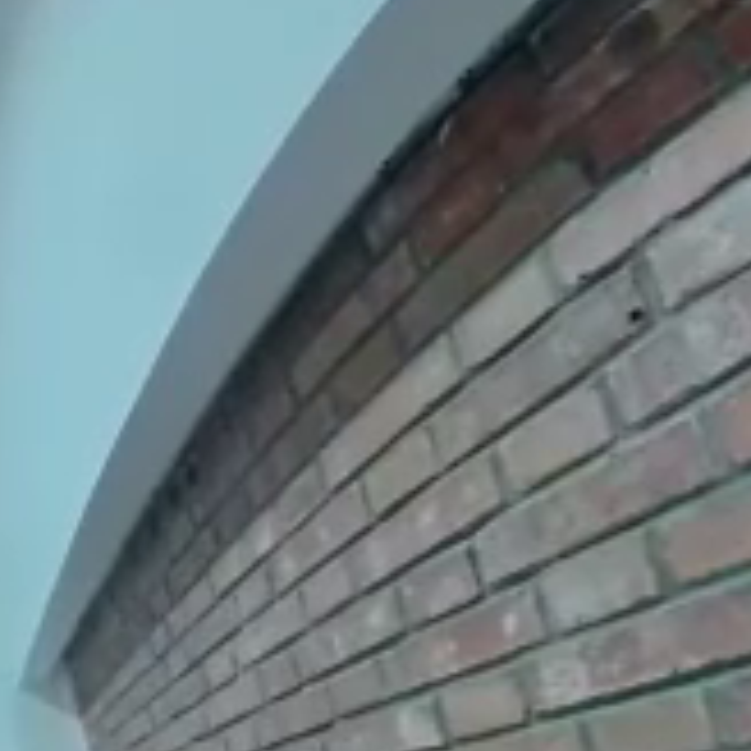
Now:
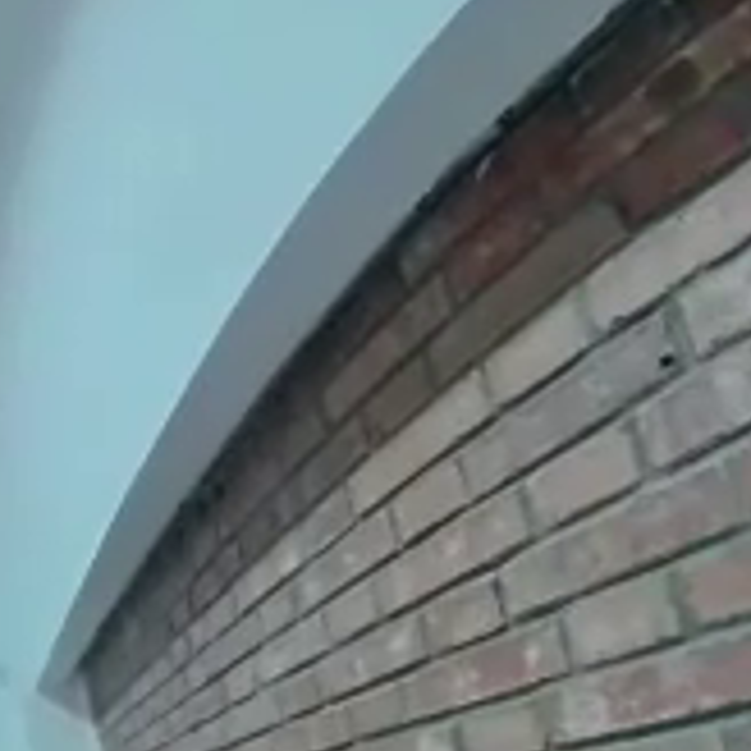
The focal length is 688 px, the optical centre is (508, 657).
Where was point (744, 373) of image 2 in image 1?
[715, 324]
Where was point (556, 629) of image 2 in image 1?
[533, 595]
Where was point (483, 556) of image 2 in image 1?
[456, 524]
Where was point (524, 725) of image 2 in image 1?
[504, 695]
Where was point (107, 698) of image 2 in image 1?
[91, 690]
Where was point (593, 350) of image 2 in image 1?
[560, 308]
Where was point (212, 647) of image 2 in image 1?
[192, 633]
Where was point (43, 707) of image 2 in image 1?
[28, 703]
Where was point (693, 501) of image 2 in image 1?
[667, 457]
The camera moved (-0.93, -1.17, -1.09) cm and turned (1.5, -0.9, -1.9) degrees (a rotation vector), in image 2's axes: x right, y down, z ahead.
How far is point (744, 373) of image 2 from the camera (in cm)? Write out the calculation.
In image 1: (715, 324)
Lens distortion: too large to triangulate
Estimated depth ≈ 41.9 cm
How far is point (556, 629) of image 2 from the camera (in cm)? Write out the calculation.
In image 1: (533, 595)
Lens distortion: small
Corrected for the turn = (533, 595) rotated by (-1.5, 0.9, 1.9) degrees = (546, 614)
Shift in y = 614 − 629 = -15 px
Pixels from centre = 614 − 657 = -43 px
Depth = (focal length × move down − pixels from centre × move ahead) / shift = (688 × (-1.17) − (-43) × (-1.09)) / (-15) = (-804.96 − 46.87) / (-15) = -851.83 / (-15) = 56.8 cm
